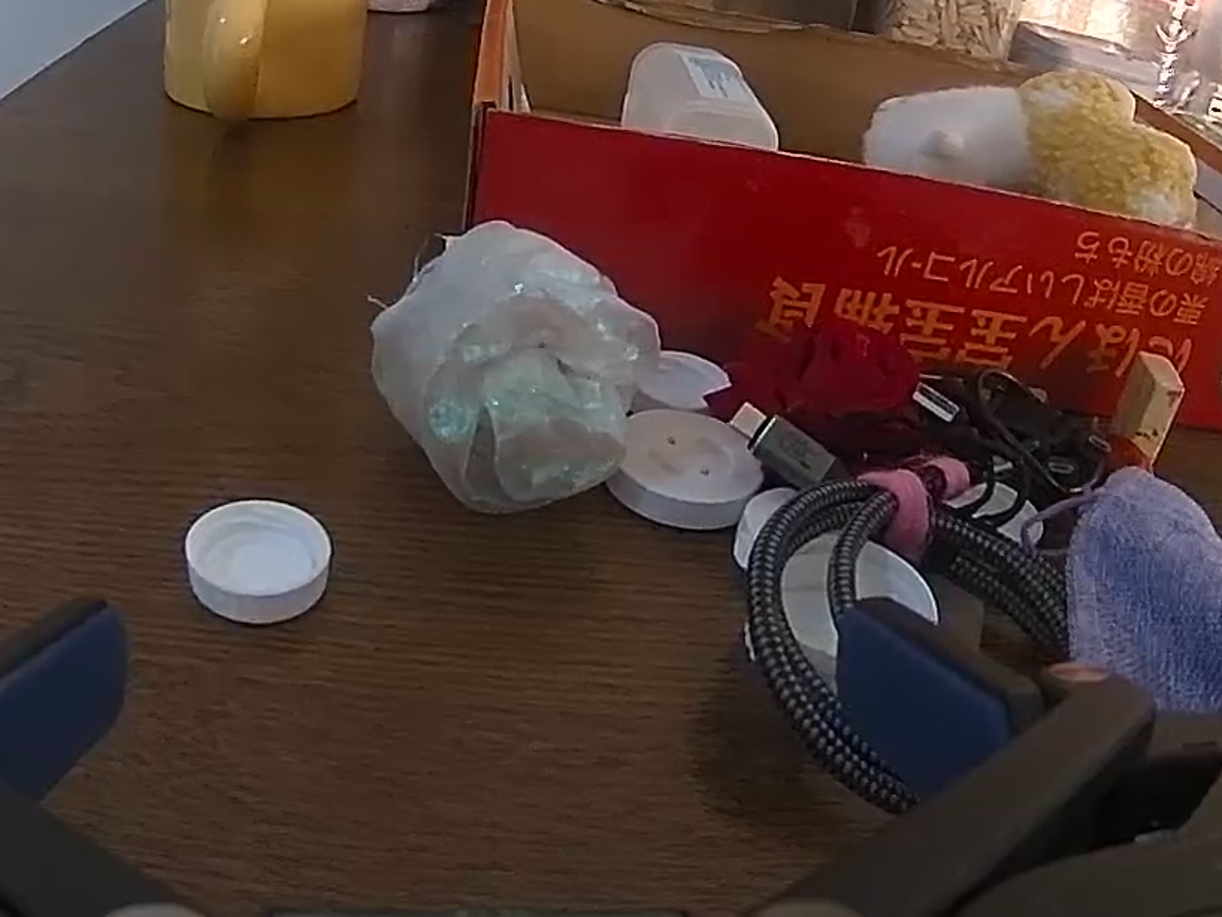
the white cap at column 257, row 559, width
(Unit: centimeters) 3.0 centimeters
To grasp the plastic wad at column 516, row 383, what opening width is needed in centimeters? 6.5 centimeters
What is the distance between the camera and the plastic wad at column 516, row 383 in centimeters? 24.1 centimeters
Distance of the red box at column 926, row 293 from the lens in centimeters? 31.2 centimeters
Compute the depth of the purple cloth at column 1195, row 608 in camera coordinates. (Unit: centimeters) 20.7 centimeters
